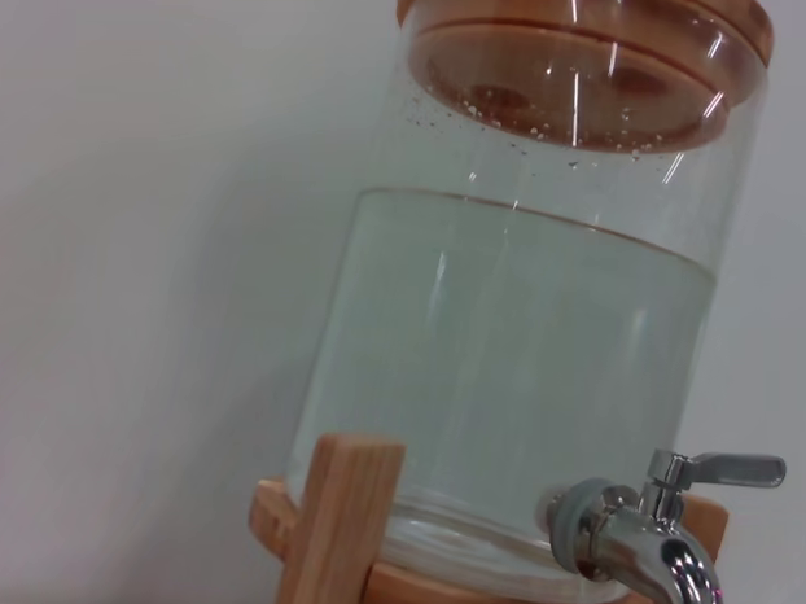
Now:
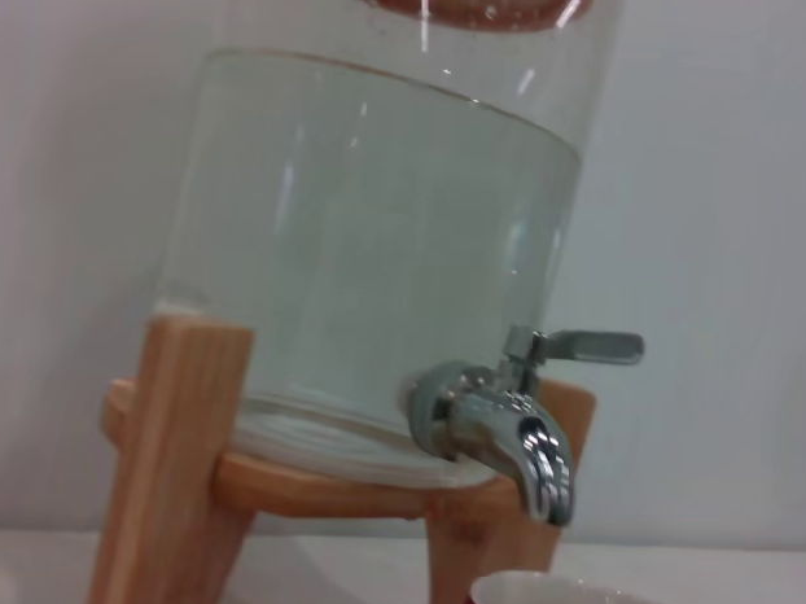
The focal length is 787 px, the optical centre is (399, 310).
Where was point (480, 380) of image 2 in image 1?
[620, 499]
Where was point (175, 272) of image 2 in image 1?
[323, 383]
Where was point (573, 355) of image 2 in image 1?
[717, 479]
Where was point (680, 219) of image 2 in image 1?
[791, 314]
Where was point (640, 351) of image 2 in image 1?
[781, 475]
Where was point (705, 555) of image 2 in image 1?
out of view
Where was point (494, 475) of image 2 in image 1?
[629, 593]
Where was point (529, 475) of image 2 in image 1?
[677, 599]
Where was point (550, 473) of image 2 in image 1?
[697, 598]
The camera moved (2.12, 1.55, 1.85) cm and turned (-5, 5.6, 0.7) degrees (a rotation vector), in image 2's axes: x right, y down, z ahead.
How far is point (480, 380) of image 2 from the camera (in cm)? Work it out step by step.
Match in image 1: (620, 499)
Lens distortion: small
Corrected for the turn = (620, 499) rotated by (5, -5.6, -0.7) degrees = (538, 422)
Disparity in x = 538 - 480 = 58 px
Pixels from centre = 538 - 399 = 139 px
Depth = (focal length × move right - pixels from centre × move ahead) / disparity = (787 × 2.12 - 139 × 1.85) / 58 = (1668.44 - 257.15) / 58 = 1411.29 / 58 = 24.3 cm
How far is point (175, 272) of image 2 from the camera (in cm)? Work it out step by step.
Match in image 1: (323, 383)
Lens distortion: small
Corrected for the turn = (323, 383) rotated by (5, -5.6, -0.7) degrees = (245, 316)
Disparity in x = 245 - 175 = 70 px
Pixels from centre = 245 - 399 = -154 px
Depth = (focal length × move right - pixels from centre × move ahead) / disparity = (787 × 2.12 - (-154) × 1.85) / 70 = (1668.44 - (-284.9)) / 70 = 1953.34 / 70 = 27.9 cm
